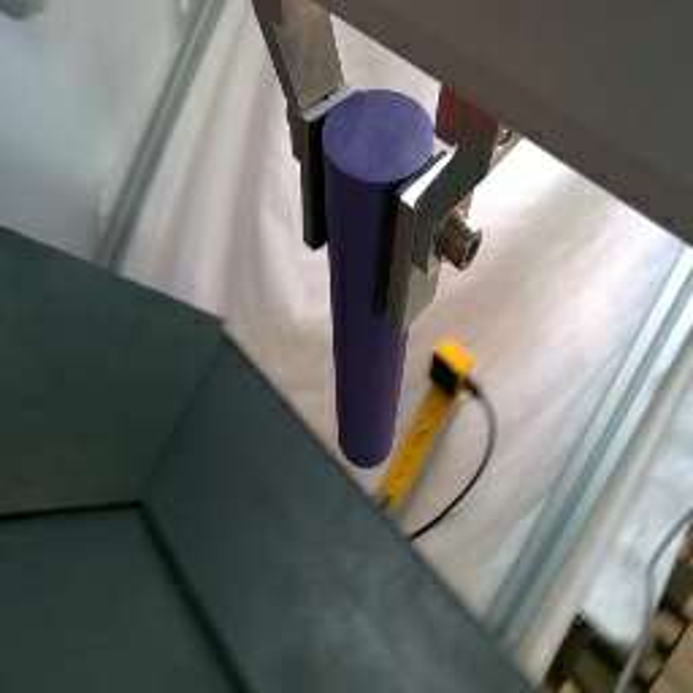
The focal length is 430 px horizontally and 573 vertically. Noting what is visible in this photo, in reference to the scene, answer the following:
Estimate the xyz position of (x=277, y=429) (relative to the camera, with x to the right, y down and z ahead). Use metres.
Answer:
(-0.081, 0.079, 0.565)

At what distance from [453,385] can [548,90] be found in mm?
476

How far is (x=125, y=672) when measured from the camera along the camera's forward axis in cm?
35.1

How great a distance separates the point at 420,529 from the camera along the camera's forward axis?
57.7 centimetres

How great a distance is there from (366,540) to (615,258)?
0.405m

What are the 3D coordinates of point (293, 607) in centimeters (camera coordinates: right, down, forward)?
(-4.7, 20.3, 44.1)

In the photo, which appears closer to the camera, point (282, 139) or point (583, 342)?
point (583, 342)

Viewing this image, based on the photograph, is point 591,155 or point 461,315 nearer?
point 591,155

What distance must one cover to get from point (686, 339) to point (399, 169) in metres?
0.520

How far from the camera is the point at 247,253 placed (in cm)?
77.9

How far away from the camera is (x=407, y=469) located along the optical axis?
559 millimetres

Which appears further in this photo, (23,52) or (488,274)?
(23,52)

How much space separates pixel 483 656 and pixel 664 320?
1.141ft

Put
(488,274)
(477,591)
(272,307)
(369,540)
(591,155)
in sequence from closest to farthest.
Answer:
(591,155)
(369,540)
(477,591)
(488,274)
(272,307)

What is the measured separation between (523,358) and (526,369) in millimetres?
11

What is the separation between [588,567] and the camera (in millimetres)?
475

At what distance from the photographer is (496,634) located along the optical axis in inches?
18.80

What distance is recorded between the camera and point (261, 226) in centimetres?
76.8

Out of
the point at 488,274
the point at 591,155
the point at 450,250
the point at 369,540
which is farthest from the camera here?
the point at 488,274

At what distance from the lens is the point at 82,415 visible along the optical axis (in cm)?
45.1

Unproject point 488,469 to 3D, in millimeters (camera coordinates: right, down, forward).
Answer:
(196, 118, 551)

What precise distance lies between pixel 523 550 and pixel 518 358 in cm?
18.0

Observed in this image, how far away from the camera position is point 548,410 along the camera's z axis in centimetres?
53.1
